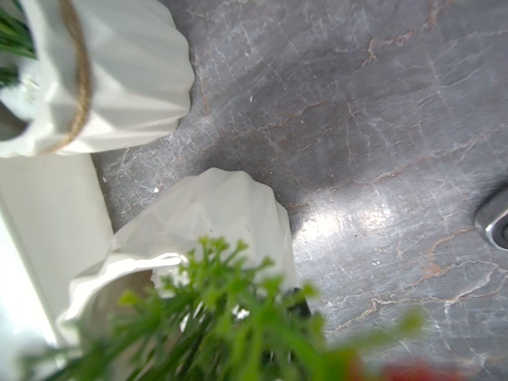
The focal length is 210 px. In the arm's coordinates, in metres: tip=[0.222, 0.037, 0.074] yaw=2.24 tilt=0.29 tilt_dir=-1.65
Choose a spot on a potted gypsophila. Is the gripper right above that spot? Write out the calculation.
Potted gypsophila: pixel (90, 78)
Where the gripper would land: (303, 234)
Error right in the picture ≈ -0.080 m
Error up in the picture ≈ 0.090 m
Picture right, in the arm's axes = (cos(yaw), sin(yaw)) = (cos(2.24), sin(2.24)) = (-0.620, 0.784)
Picture up, in the arm's axes = (-sin(yaw), cos(yaw)) = (-0.784, -0.620)
Move = error right × picture right + error up × picture up = -0.080 × (-0.620, 0.784) + 0.090 × (-0.784, -0.620) = (-0.021, -0.119) m
Target = tip + move = (0.222, 0.037) + (-0.021, -0.119) = (0.201, -0.082) m
Length of the move = √((-0.021)² + (-0.119)²) = 0.121 m
Lined up (within 0.02 m)? 0.121 ≥ 0.02, so no
